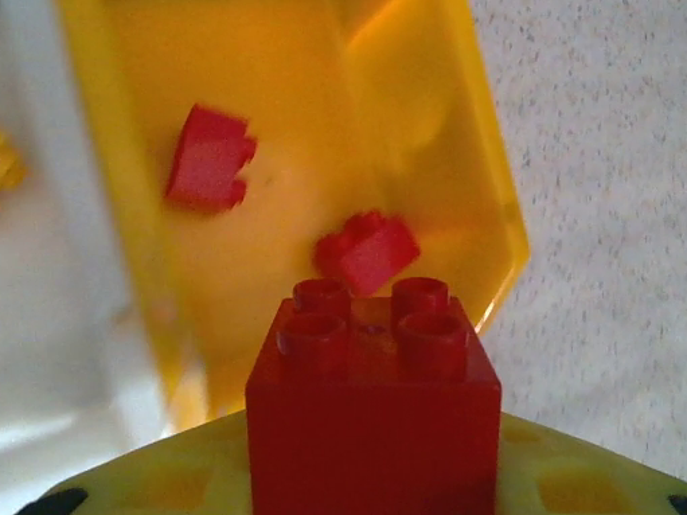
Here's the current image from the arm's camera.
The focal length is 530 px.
Which of the two, the white container at pixel <16, 326> or the red lego at pixel <374, 441>, is further from the camera?
Answer: white container
From the camera, how far is the yellow-orange container at pixel <495, 171> (cm)? Number only.
Answer: 16.8
What distance separates the surface at <42, 467> from the camera (cm)? Number only.
Answer: 17.8
